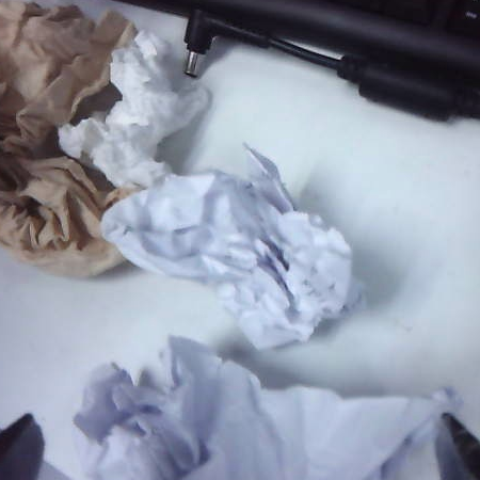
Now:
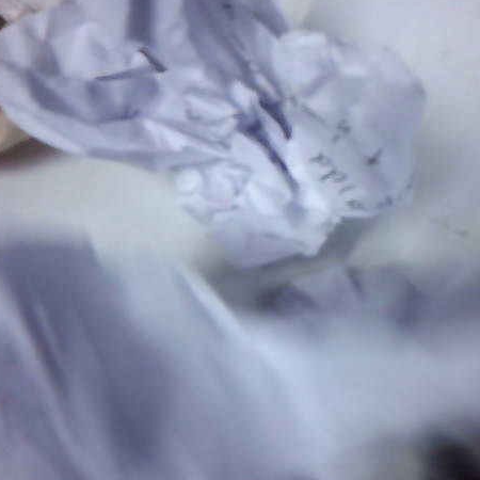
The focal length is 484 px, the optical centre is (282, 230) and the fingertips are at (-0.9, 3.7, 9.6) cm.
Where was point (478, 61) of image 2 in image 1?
[417, 214]
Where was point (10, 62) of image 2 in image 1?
[124, 220]
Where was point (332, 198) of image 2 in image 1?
[315, 306]
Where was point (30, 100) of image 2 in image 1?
[141, 248]
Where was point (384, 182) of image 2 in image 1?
[340, 299]
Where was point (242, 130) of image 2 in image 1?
[260, 265]
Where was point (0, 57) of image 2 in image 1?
[119, 217]
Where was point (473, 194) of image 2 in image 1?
[414, 301]
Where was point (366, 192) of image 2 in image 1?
[332, 303]
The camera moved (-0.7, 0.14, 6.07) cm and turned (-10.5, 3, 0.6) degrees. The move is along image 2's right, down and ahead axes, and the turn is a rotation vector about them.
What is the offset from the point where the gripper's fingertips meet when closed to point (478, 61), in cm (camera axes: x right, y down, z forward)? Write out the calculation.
In image 1: (417, 214)
Lens distortion: small
With the camera's turn undone = (417, 214) rotated by (10.5, -3, -0.6) degrees = (392, 123)
Disparity in x = 392 - 478 = -86 px
Pixels from centre = 392 - 282 = 110 px
Depth = (focal length * move right - pixels from centre * move ahead) / disparity = (484 * (-0.7) - 110 * 6.07) / (-86) = (-338.8 - 667.7) / (-86) = -1006.5 / (-86) = 11.7 cm
Right of the camera = (x - centre x) * depth / focal length = (478 - 282) * 11.7 / 484 = 4.7 cm
Down from the camera = (y - centre y) * depth / focal length = (61 - 230) * 11.7 / 484 = -4.1 cm
From the fingertips = (right, down, depth) - fingertips = (4.7, -4.1, 11.7) - (-0.9, 3.7, 9.6) = (5.6, -7.8, 2.1) cm
If I closed now, would that point be between the fingertips? no
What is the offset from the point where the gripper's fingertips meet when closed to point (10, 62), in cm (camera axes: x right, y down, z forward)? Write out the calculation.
In image 1: (124, 220)
Lens distortion: small
With the camera's turn undone = (124, 220) rotated by (10.5, -3, -0.6) degrees = (91, 131)
Disparity in x = 91 - 10 = 81 px
Pixels from centre = 91 - 282 = -191 px
Depth = (focal length * move right - pixels from centre * move ahead) / disparity = (484 * (-0.7) - (-191) * 6.07) / 81 = (-338.8 - (-1159.37)) / 81 = 820.57 / 81 = 10.1 cm
Right of the camera = (x - centre x) * depth / focal length = (10 - 282) * 10.1 / 484 = -5.7 cm
Down from the camera = (y - centre y) * depth / focal length = (62 - 230) * 10.1 / 484 = -3.5 cm
From the fingertips = (right, down, depth) - fingertips = (-5.7, -3.5, 10.1) - (-0.9, 3.7, 9.6) = (-4.8, -7.2, 0.5) cm
If I closed now, would that point be between the fingertips? no
